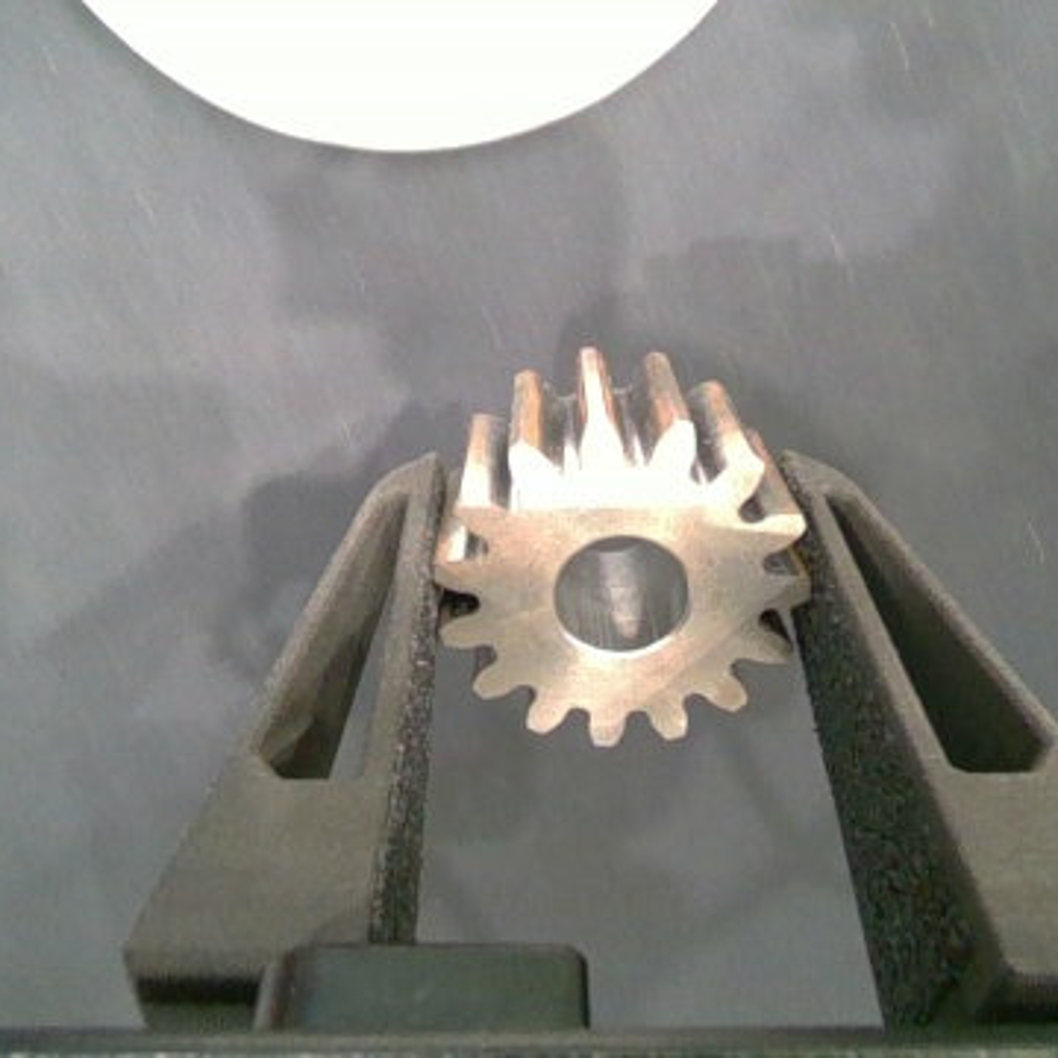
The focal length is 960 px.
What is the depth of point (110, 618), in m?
0.195
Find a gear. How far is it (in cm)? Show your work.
Pixel: (627, 524)
Endpoints: (439, 548), (789, 548)
Size in the image = 789 - 439 = 350 px
Physical size ≈ 3.7 cm
Depth = focal length · physical size / size in the image = 960 · 3.7 / 350 = 10.1 cm
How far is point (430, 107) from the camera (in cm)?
15.8
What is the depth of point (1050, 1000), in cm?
6.2
